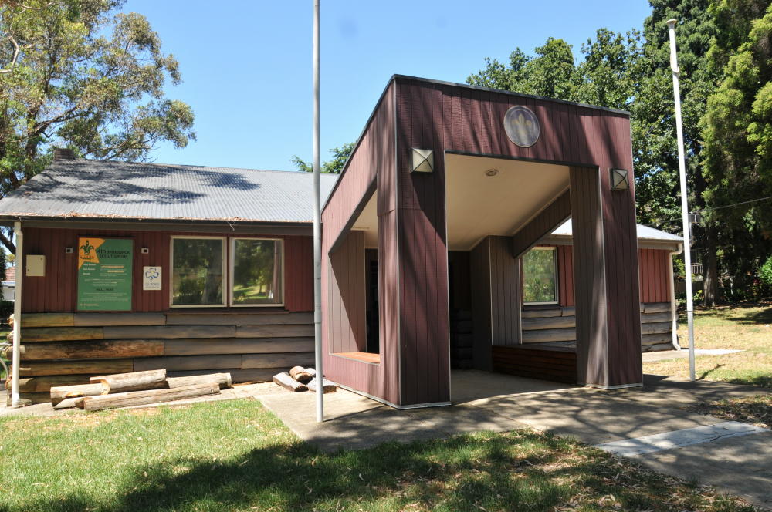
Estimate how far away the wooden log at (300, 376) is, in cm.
826.6
